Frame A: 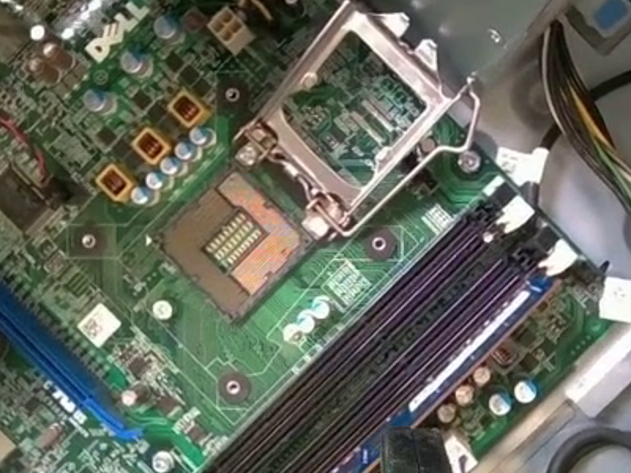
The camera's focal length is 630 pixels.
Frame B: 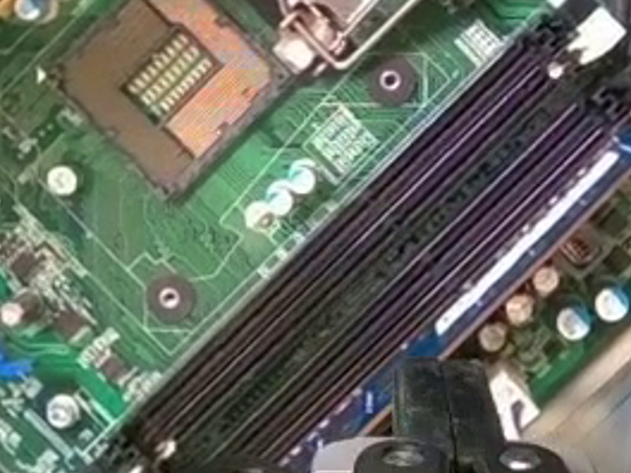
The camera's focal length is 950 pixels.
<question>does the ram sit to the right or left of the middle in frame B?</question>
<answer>right</answer>
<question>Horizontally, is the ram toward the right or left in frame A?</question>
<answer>right</answer>
